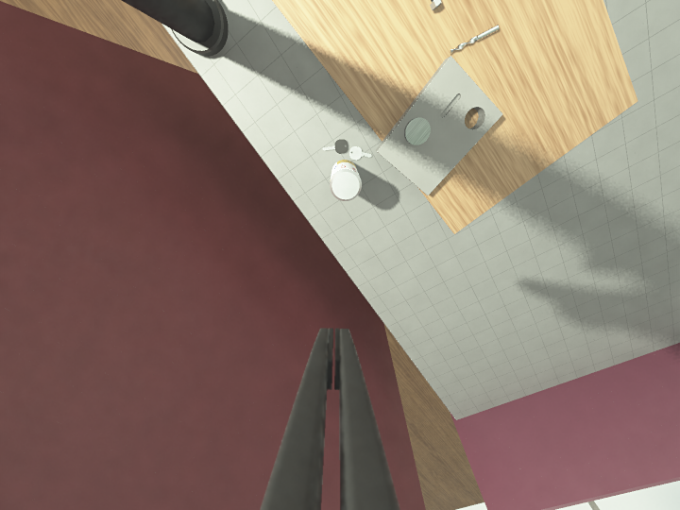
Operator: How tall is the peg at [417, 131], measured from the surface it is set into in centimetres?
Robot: 1
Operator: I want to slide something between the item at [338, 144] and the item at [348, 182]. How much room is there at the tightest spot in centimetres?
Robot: 1
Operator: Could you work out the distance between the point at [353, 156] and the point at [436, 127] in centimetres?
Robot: 16
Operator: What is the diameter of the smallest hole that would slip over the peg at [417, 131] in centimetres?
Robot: 5
